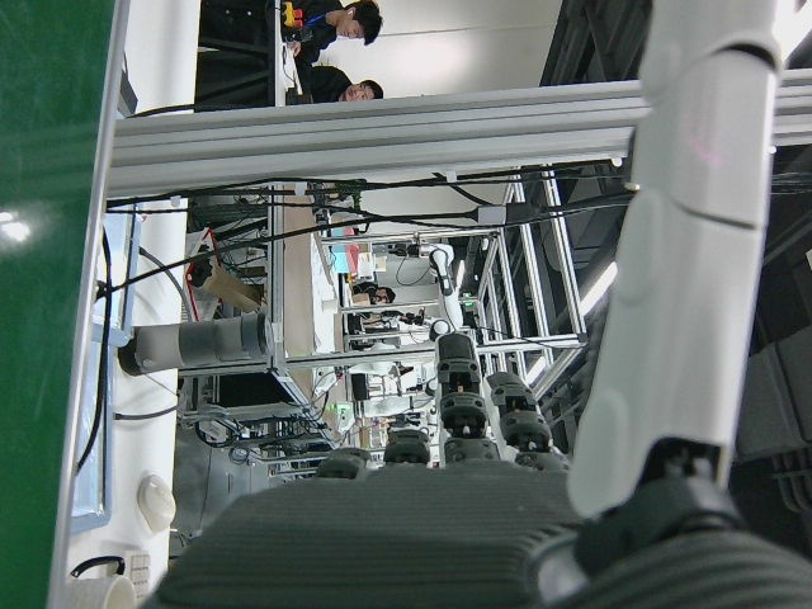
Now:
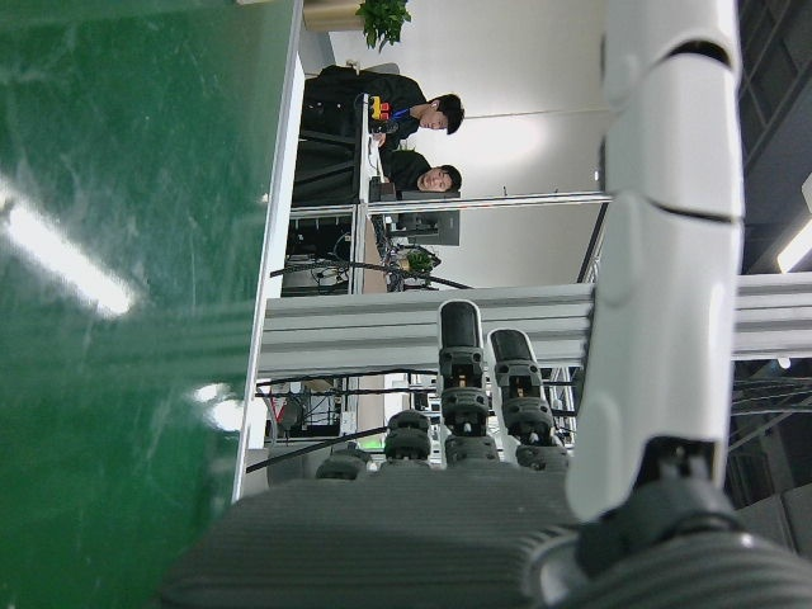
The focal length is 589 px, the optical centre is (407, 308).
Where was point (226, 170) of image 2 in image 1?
out of view
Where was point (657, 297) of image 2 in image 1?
moved
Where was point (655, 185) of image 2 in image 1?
moved
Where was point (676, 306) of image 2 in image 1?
moved
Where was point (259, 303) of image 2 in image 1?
[114, 69]
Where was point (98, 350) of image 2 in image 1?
out of view
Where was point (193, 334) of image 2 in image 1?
[31, 41]
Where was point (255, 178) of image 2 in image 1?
out of view
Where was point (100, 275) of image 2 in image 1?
out of view
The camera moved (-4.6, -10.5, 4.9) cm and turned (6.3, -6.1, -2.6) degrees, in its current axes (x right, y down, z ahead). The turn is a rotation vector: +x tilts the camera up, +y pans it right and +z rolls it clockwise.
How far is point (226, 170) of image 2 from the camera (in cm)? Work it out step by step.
Match in image 1: out of view, so can't triangulate
Estimated depth: about 27.9 cm
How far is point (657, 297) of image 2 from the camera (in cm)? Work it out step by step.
Match in image 1: it moved, so can't triangulate
Estimated depth: about 8.9 cm
